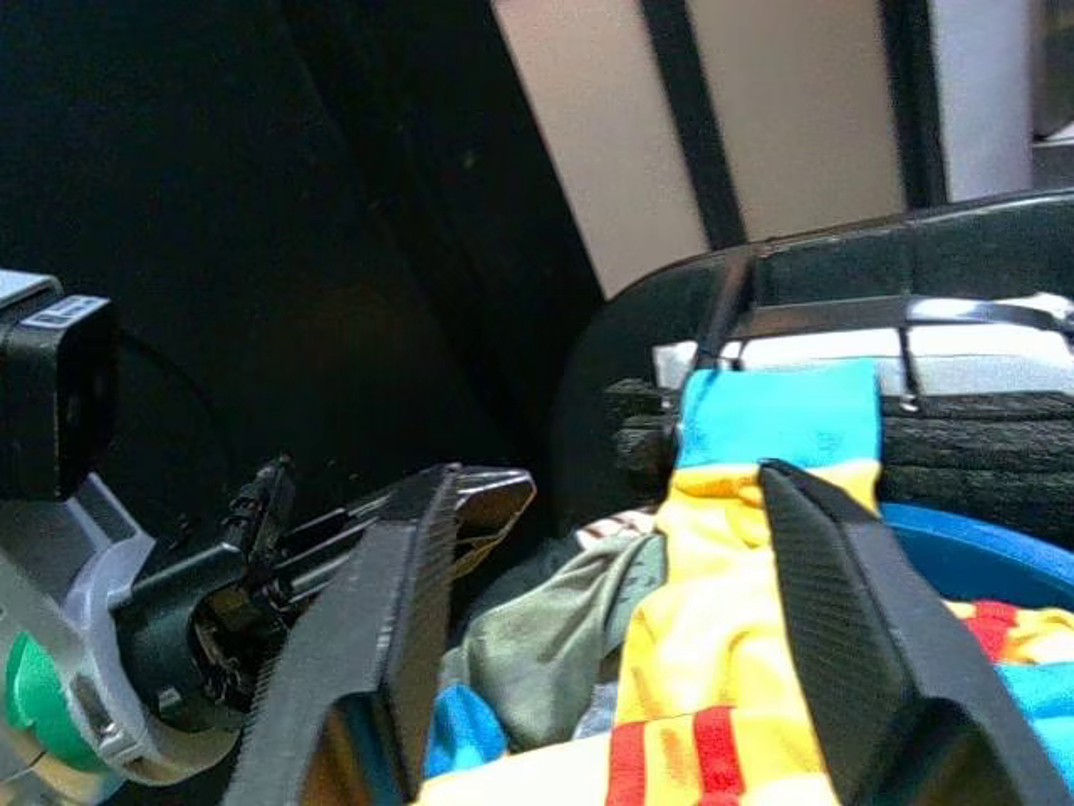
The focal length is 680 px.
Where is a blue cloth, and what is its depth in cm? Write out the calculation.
Location: (808, 418)
Endpoints: (684, 423), (878, 411)
Size in the image = sqrt((878 - 684)^2 + (423 - 411)^2) = 194 px
True size ≈ 8.4 cm
Depth = focal length * true size / size in the image = 680 * 8.4 / 194 = 29.4 cm
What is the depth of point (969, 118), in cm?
97.8
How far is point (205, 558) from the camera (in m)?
0.173
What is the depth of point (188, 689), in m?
0.171
